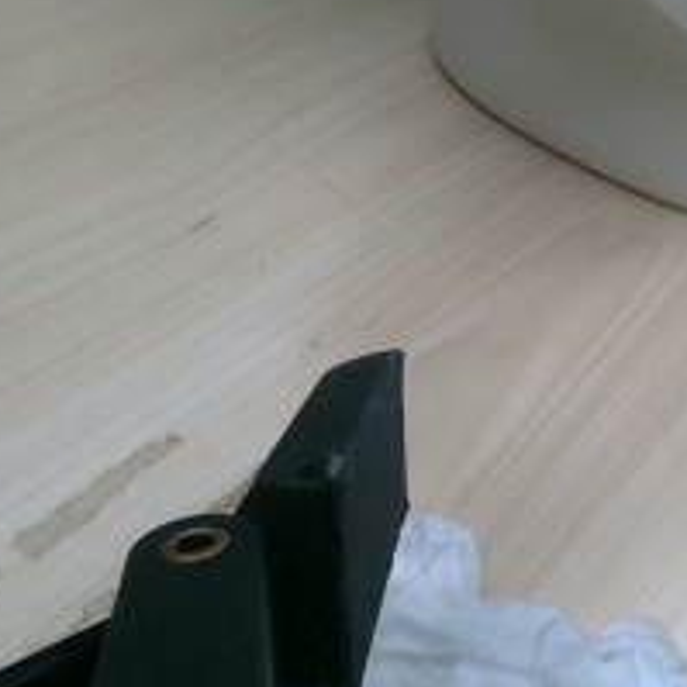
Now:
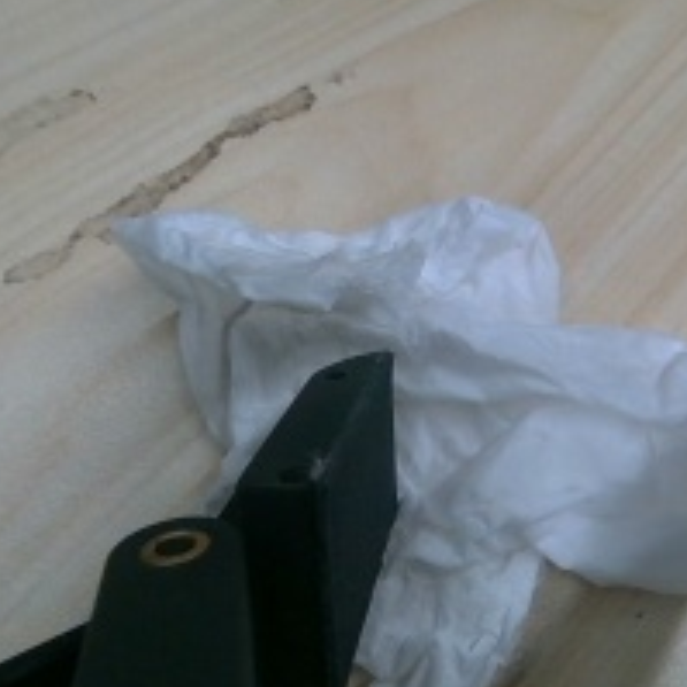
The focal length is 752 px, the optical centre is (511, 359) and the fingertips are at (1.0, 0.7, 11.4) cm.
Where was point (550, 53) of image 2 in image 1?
[481, 385]
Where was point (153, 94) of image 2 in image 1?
[219, 435]
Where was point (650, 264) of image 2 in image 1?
[542, 545]
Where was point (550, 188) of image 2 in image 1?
[477, 492]
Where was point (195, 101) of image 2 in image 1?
[246, 438]
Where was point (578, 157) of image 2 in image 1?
[497, 466]
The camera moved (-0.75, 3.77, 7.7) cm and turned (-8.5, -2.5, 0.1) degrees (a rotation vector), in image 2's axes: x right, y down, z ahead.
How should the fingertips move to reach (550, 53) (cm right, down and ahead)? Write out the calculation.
Same point in image 1: (481, 385)
Lens distortion: small
Corrected for the turn = (481, 385) rotated by (8.5, 2.5, -0.1) degrees = (514, 273)
Parallax in y = 273 − 53 = 220 px
Pixels from centre = 273 − 359 = -86 px
Depth = (focal length × move down − pixels from centre × move ahead) / parallax = (752 × 3.77 − (-86) × 7.7) / 220 = (2835.04 − (-662.2)) / 220 = 3497.24 / 220 = 15.9 cm
Right of the camera = (x − centre x) × depth / focal length = (550 − 511) × 15.9 / 752 = 0.8 cm
Down from the camera = (y − centre y) × depth / focal length = (53 − 359) × 15.9 / 752 = -6.5 cm
Offset = (right, down, depth) − fingertips = (0.8, -6.5, 15.9) − (1.0, 0.7, 11.4) = (-0.2, -7.2, 4.5) cm
If I closed now, would that point be between the fingertips? no
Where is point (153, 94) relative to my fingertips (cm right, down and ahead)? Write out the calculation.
Same point in image 1: (219, 435)
Lens distortion: small
Corrected for the turn = (219, 435) rotated by (8.5, 2.5, -0.1) degrees = (257, 323)
Parallax in y = 323 − 94 = 229 px
Pixels from centre = 323 − 359 = -36 px
Depth = (focal length × move down − pixels from centre × move ahead) / parallax = (752 × 3.77 − (-36) × 7.7) / 229 = (2835.04 − (-277.2)) / 229 = 3112.24 / 229 = 13.6 cm
Right of the camera = (x − centre x) × depth / focal length = (153 − 511) × 13.6 / 752 = -6.5 cm
Down from the camera = (y − centre y) × depth / focal length = (94 − 359) × 13.6 / 752 = -4.8 cm
Offset = (right, down, depth) − fingertips = (-6.5, -4.8, 13.6) − (1.0, 0.7, 11.4) = (-7.5, -5.5, 2.2) cm
If I closed now, would that point be between the fingertips? no
